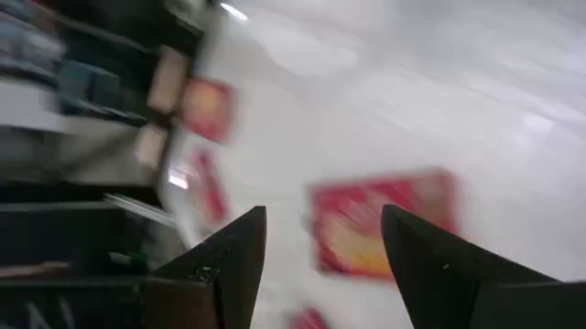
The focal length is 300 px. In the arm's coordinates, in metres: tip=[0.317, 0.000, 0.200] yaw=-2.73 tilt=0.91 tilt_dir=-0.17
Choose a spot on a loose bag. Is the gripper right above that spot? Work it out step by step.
Loose bag: at (352, 227)
Going straight down, the gripper lands at: (484, 203)
Error right in the image ≈ -0.120 m
Error up in the image ≈ -0.027 m
Image right, in the arm's axes = (cos(yaw), sin(yaw)) = (cos(-2.73), sin(-2.73)) = (-0.916, -0.400)
Image up, in the arm's axes = (-sin(yaw), cos(yaw)) = (0.400, -0.916)
Move = error right · image right + error up · image up = -0.120 · (-0.916, -0.400) + (-0.027) · (0.400, -0.916) = (0.099, 0.073) m
Target = tip + move = (0.317, 0.000) + (0.099, 0.073) = (0.416, 0.073) m
Distance to move = √(0.099² + 0.073²) = 0.123 m
Lined up (within 0.02 m)? 0.123 ≥ 0.02, so no
